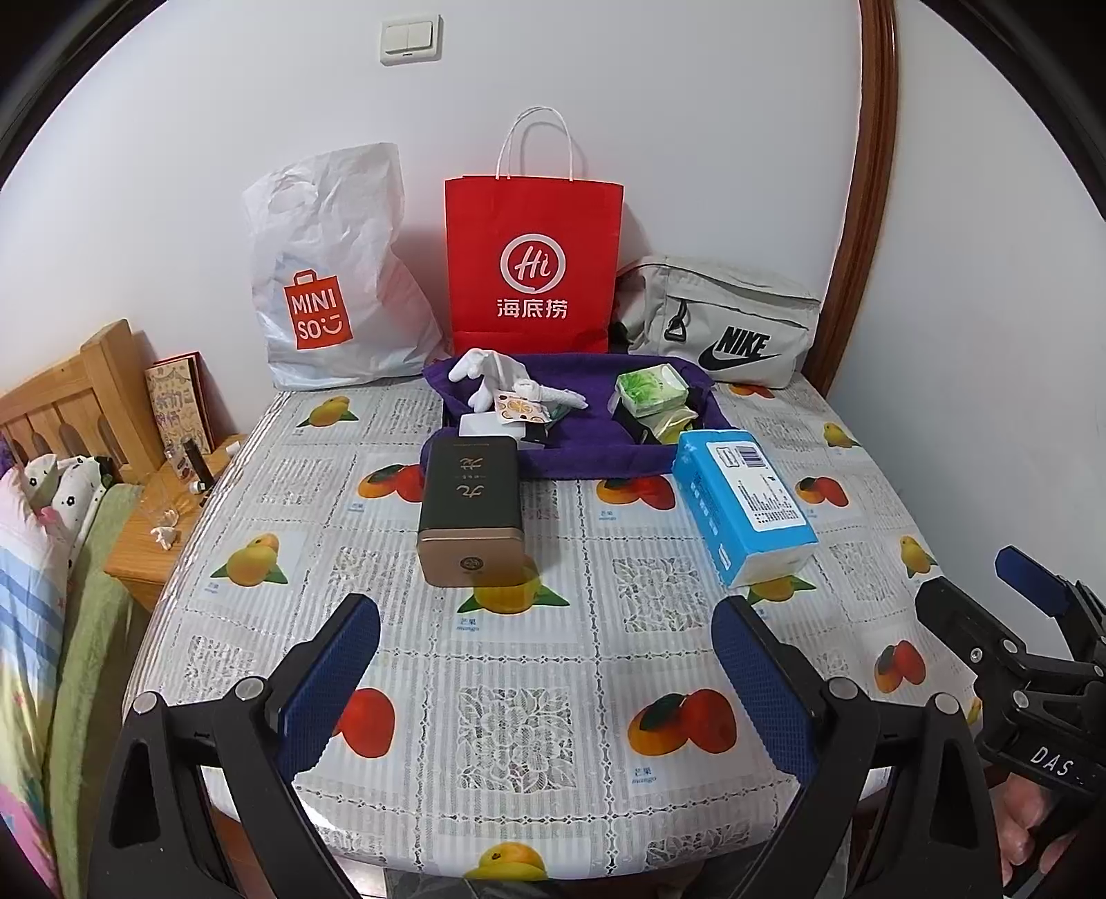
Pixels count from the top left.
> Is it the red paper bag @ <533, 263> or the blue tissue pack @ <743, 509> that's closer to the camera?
the blue tissue pack
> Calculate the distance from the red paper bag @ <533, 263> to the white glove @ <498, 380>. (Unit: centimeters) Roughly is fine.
17 centimetres
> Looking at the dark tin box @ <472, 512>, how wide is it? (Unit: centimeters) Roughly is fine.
8 centimetres
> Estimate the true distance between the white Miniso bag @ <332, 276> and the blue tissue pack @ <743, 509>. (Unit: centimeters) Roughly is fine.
50 centimetres
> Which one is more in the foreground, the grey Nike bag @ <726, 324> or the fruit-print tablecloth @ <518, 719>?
the fruit-print tablecloth
